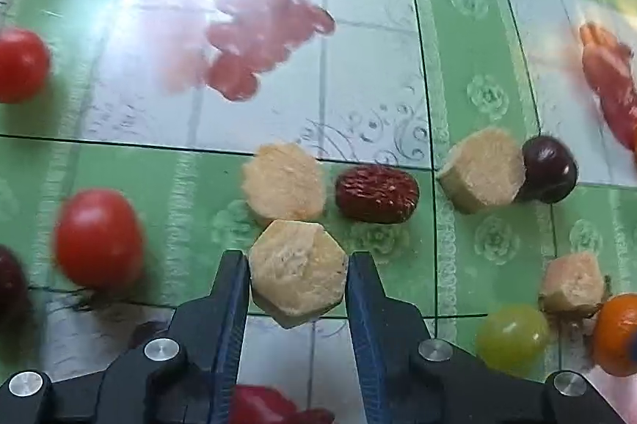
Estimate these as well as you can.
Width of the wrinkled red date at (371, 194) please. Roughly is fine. 20 mm
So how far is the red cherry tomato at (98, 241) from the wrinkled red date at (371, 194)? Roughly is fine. 90 mm
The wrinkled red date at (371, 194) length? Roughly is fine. 30 mm
